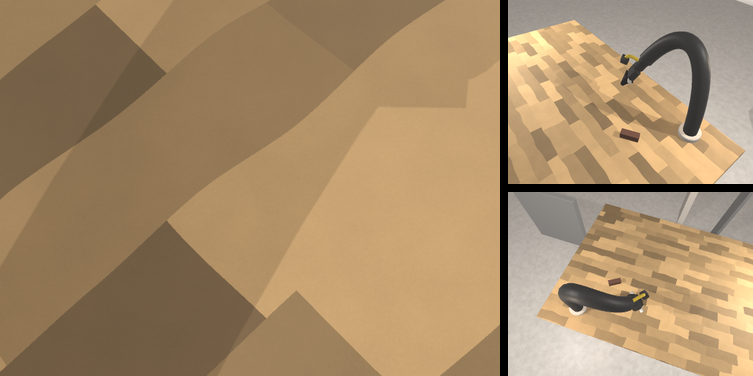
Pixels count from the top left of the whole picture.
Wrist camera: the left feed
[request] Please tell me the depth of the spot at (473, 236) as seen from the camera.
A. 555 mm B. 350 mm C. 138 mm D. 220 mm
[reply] D. 220 mm
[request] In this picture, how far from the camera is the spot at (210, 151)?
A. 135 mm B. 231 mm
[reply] B. 231 mm
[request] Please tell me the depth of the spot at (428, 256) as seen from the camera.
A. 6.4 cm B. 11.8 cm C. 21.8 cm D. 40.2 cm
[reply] C. 21.8 cm
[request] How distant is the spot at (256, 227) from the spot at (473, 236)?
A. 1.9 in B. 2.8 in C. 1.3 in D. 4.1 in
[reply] B. 2.8 in
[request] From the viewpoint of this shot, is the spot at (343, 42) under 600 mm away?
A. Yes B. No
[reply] A. Yes
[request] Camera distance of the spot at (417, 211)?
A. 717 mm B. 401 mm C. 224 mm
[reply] C. 224 mm
